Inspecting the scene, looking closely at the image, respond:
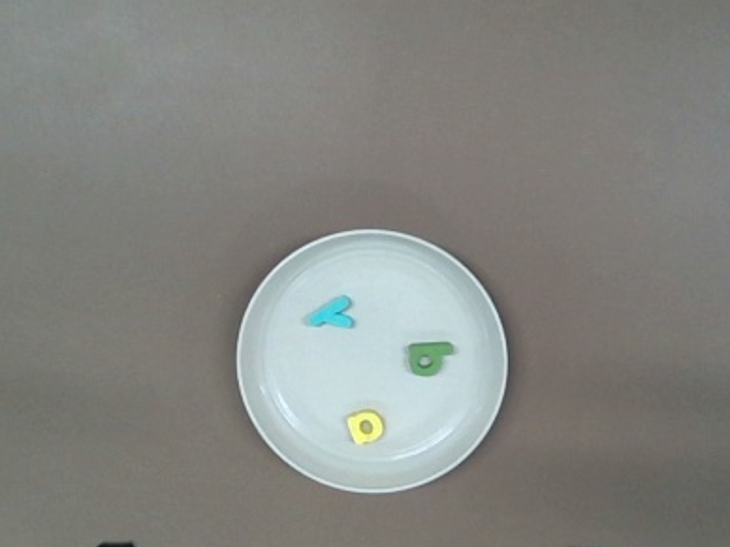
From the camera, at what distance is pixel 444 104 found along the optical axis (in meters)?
0.53

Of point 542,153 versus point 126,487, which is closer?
point 542,153

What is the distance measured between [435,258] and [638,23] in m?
0.22

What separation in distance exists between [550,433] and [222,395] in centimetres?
25.5

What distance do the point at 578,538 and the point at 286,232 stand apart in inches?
12.97

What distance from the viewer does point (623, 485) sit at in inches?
21.58

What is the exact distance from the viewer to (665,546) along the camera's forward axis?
550 millimetres

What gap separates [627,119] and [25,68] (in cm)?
44.3

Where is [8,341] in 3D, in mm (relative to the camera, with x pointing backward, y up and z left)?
(-584, -54, 279)

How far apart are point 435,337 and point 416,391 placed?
0.147 ft

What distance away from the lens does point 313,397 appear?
55.9cm

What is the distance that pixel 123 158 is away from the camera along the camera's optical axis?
0.56 meters

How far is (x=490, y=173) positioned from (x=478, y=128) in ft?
0.11

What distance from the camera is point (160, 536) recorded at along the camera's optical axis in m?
0.59

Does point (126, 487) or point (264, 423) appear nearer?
point (264, 423)

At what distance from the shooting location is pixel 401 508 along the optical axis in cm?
56.9

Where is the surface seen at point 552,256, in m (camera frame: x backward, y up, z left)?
(-0.533, 0.012, -0.139)

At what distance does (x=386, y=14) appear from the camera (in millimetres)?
524

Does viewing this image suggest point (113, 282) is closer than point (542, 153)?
No

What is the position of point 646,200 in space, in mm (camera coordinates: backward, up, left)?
(-522, 54, -205)

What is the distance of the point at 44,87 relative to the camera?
556 mm
